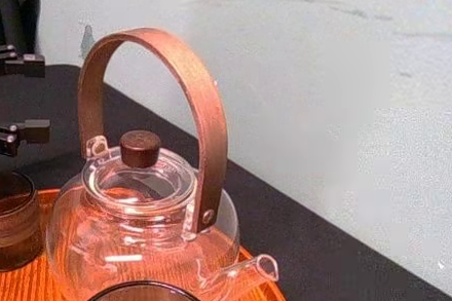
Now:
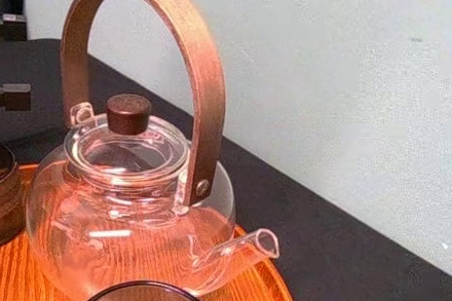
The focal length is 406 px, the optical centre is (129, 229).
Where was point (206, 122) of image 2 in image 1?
[211, 160]
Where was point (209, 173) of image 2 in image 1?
[214, 203]
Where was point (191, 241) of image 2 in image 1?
[199, 265]
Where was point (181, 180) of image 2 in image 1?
[189, 209]
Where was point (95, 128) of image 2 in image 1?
[109, 160]
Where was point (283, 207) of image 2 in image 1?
[286, 228]
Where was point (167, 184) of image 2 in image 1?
[176, 212]
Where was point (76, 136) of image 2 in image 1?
[92, 167]
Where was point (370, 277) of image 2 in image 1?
[369, 296]
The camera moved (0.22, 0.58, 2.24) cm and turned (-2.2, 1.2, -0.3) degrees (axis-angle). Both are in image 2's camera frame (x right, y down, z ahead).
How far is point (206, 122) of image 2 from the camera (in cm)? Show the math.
Match in image 1: (211, 160)
Lens distortion: small
With the camera's turn undone = (211, 160) rotated by (2.2, -1.2, 0.3) degrees = (203, 145)
Shift in y = 145 - 122 = 23 px
Pixels from centre = 145 - 229 = -84 px
Depth = (focal length * move down - pixels from centre * move ahead) / shift = (406 * 0.58 - (-84) * 2.24) / 23 = (235.48 - (-188.16)) / 23 = 423.64 / 23 = 18.4 cm
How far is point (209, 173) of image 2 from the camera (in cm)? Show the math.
Match in image 1: (214, 203)
Lens distortion: small
With the camera's turn undone = (214, 203) rotated by (2.2, -1.2, 0.3) degrees = (206, 188)
Shift in y = 188 - 173 = 15 px
Pixels from centre = 188 - 229 = -41 px
Depth = (focal length * move down - pixels from centre * move ahead) / shift = (406 * 0.58 - (-41) * 2.24) / 15 = (235.48 - (-91.84)) / 15 = 327.32 / 15 = 21.8 cm
